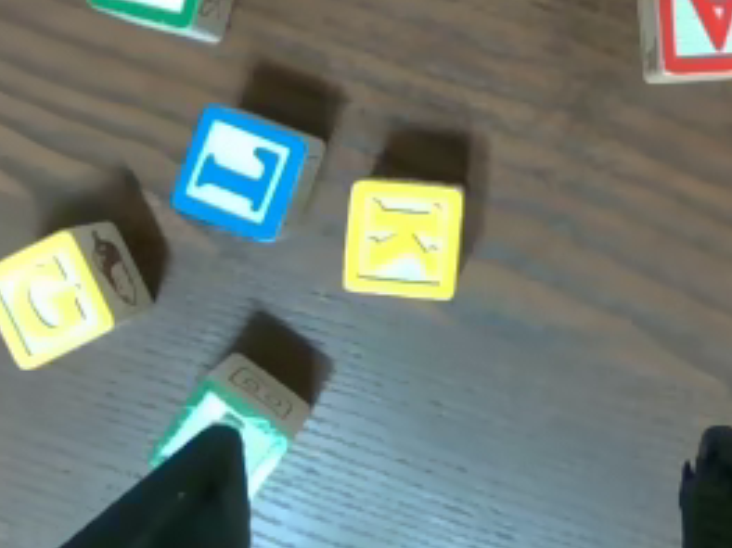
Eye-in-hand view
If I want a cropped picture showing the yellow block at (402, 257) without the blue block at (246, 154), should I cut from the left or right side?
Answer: left
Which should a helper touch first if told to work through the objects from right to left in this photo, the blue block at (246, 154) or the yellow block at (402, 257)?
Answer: the yellow block
